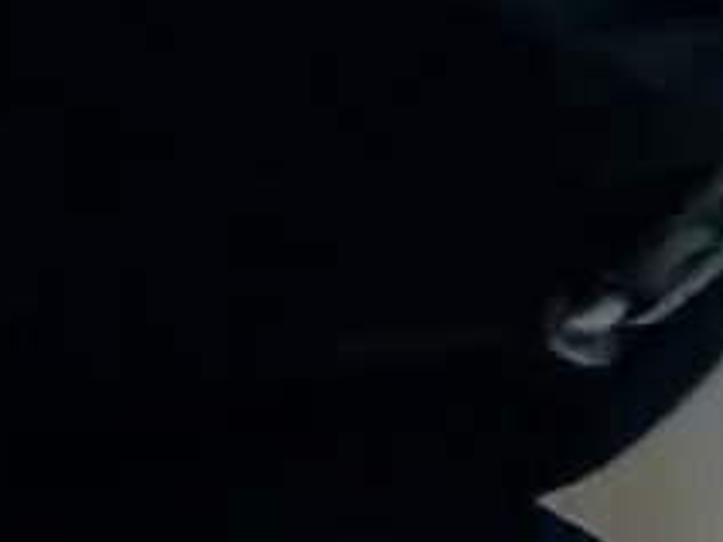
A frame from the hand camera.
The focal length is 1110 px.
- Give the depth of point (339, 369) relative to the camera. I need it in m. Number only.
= 0.172
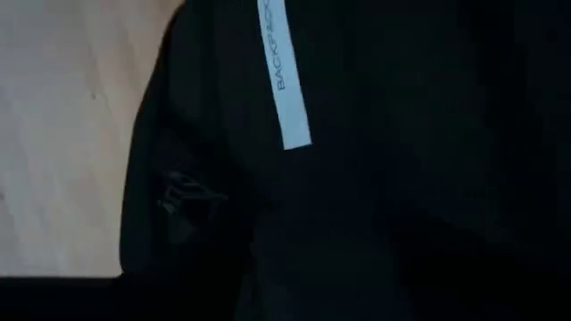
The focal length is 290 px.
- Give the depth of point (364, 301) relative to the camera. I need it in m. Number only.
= 0.140
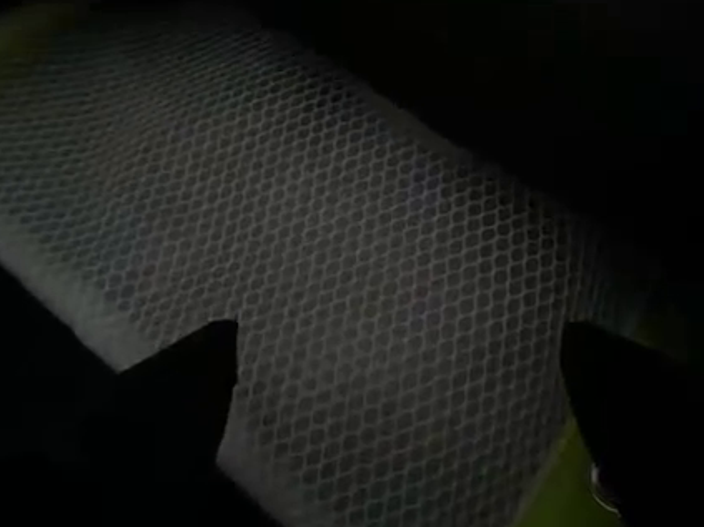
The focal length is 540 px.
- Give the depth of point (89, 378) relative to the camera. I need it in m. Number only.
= 0.154
